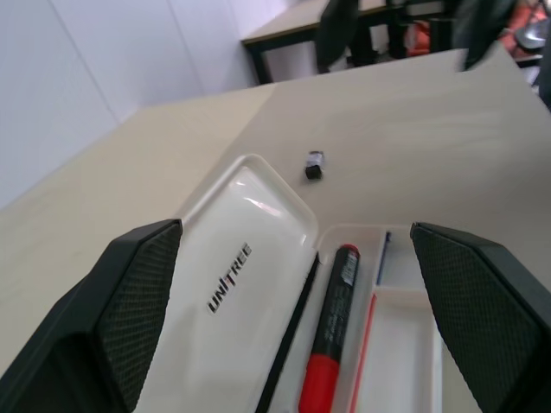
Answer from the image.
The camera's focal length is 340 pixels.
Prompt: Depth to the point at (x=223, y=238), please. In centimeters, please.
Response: 21.0 centimeters

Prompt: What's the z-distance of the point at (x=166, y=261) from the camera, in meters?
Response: 0.090 meters

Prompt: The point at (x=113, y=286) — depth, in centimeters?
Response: 6.3 centimeters

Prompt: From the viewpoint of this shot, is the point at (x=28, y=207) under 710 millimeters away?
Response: Yes

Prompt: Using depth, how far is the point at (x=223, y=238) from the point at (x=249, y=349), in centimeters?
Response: 6.6 centimeters

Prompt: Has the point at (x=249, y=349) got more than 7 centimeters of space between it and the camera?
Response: Yes

